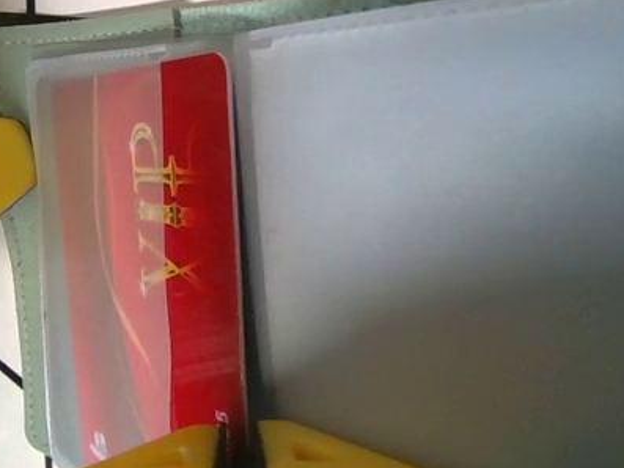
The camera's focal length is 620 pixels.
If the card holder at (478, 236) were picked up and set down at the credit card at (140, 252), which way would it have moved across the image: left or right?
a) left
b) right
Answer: a
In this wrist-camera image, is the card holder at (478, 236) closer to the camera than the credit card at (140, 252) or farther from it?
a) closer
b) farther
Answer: a
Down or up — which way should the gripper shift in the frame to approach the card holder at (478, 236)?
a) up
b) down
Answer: a
